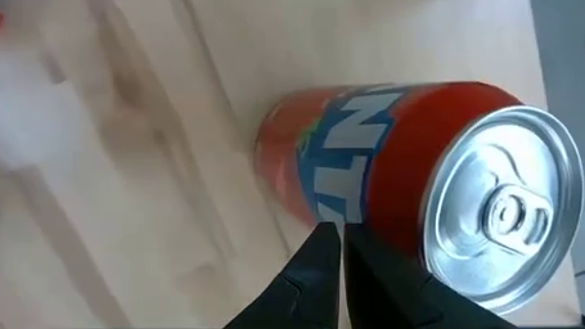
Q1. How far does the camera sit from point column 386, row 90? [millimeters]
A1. Point column 386, row 90 appears at a camera distance of 130 mm.

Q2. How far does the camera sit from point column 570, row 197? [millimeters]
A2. Point column 570, row 197 appears at a camera distance of 118 mm.

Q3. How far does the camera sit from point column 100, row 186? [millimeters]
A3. Point column 100, row 186 appears at a camera distance of 320 mm.

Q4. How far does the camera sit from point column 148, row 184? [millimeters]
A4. Point column 148, row 184 appears at a camera distance of 332 mm.

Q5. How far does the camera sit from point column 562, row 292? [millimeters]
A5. Point column 562, row 292 appears at a camera distance of 310 mm.

